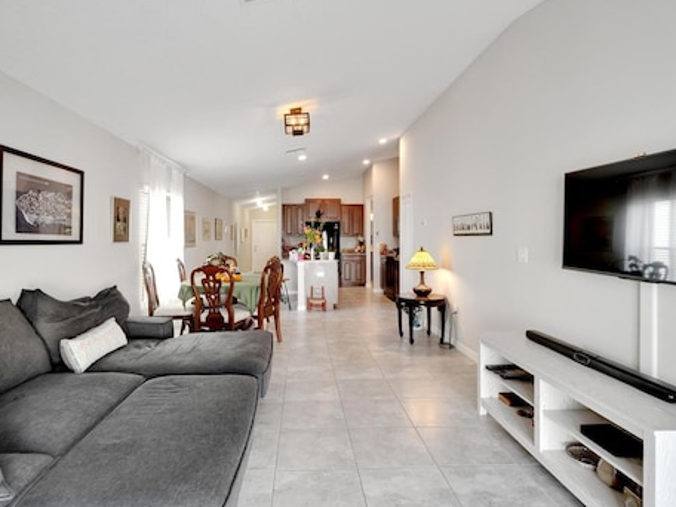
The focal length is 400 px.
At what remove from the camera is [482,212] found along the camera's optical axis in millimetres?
3995

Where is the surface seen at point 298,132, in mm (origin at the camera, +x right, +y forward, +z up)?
(-414, 4068, 1262)

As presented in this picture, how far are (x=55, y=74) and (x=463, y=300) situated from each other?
4220 mm

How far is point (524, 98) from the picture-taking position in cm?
323

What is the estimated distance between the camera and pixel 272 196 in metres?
11.7

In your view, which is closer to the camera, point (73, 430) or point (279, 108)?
point (73, 430)

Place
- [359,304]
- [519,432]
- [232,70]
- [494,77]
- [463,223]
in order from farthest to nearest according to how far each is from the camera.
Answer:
1. [359,304]
2. [463,223]
3. [494,77]
4. [232,70]
5. [519,432]

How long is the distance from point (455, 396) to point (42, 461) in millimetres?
2808

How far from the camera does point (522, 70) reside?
10.6ft

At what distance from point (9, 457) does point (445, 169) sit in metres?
4.68

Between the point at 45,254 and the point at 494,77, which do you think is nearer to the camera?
the point at 45,254

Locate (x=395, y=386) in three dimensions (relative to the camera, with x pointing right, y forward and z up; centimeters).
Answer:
(49, 357, -115)

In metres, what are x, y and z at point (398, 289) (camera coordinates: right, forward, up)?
(1.09, 7.40, -0.65)

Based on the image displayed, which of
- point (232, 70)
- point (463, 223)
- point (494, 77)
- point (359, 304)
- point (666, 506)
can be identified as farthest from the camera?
point (359, 304)

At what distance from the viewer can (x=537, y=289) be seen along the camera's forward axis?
10.2 ft

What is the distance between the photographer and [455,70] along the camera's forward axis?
423 centimetres

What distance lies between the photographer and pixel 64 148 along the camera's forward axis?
306cm

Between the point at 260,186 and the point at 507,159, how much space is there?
22.4ft

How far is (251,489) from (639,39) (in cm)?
315

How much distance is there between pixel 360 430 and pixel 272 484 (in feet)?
2.57

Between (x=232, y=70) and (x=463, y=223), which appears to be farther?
(x=463, y=223)

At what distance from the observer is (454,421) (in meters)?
2.90

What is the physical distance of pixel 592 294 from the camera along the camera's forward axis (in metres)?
2.56
